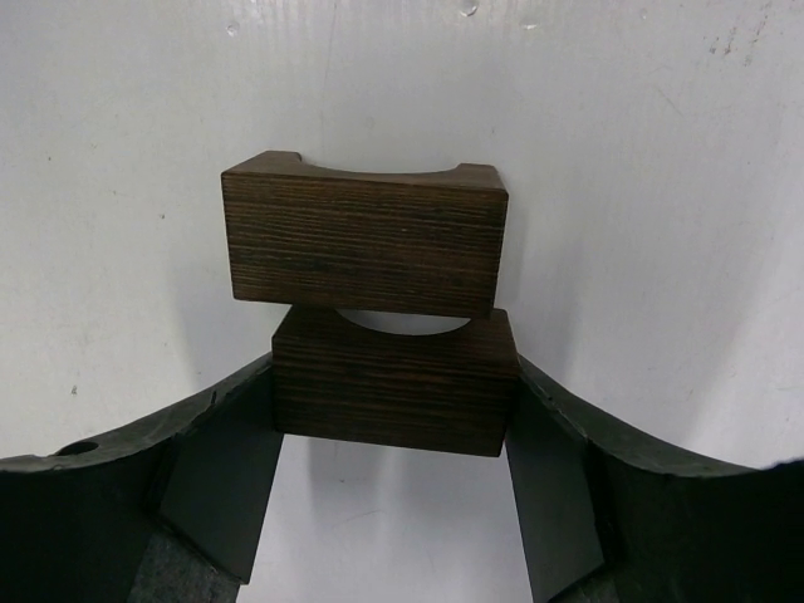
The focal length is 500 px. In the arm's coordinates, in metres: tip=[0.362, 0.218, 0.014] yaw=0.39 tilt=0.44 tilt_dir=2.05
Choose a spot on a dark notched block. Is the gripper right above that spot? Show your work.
Dark notched block: pixel (391, 383)
Spot straight below the gripper: (394, 360)
Offset right in the image ~ 0.002 m
Offset up in the image ~ 0.009 m, ignoring height (the point only appears below the landing spot because of the viewpoint)
Image right, in the arm's axes = (cos(yaw), sin(yaw)) = (cos(0.39), sin(0.39)) = (0.925, 0.380)
Image up, in the arm's axes = (-sin(yaw), cos(yaw)) = (-0.380, 0.925)
Move = offset right * image right + offset up * image up = 0.002 * (0.925, 0.380) + 0.009 * (-0.380, 0.925) = (-0.002, 0.009) m
Target = tip + move = (0.362, 0.218) + (-0.002, 0.009) = (0.360, 0.227) m
Distance to move = sqrt((-0.002)**2 + 0.009**2) = 0.009 m
Lined up (within 0.02 m)? 0.009 < 0.02, so yes
